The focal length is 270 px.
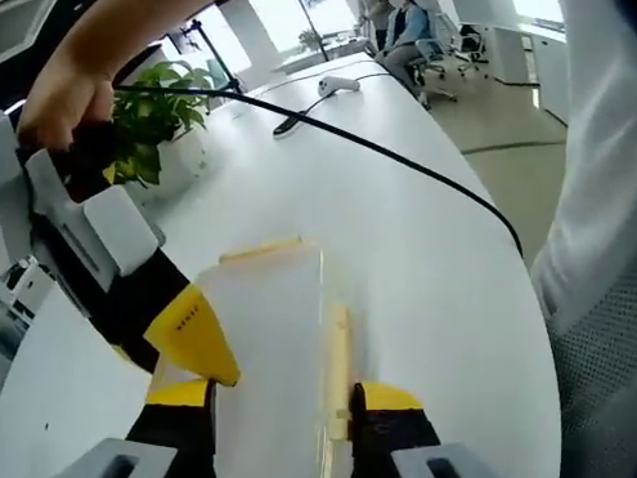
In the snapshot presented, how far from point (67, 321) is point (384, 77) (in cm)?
104.3

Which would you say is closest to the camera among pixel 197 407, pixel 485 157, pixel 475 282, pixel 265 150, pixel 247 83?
pixel 197 407

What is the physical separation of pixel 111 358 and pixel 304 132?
1.755 feet

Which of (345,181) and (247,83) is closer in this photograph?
(345,181)

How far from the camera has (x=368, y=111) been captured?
0.50m

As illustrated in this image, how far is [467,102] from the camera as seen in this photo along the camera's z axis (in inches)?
80.83

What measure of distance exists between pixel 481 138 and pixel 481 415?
2.03m

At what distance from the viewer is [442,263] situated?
0.674 feet

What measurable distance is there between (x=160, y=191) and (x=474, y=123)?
86.47 inches

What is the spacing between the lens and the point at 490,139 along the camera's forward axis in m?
1.57

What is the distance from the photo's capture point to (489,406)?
116mm

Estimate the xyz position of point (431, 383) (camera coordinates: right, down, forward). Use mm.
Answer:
(74, 88, 144)

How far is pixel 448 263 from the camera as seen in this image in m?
0.20

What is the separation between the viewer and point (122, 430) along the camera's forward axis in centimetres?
17.5

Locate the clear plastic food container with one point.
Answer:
[270, 378]

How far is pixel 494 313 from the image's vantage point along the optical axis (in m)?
0.16

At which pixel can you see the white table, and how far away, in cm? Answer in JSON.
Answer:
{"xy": [418, 248], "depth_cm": 22.5}

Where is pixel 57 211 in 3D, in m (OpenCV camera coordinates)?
(-0.088, -0.011, 0.060)

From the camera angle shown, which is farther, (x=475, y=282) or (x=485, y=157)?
(x=485, y=157)
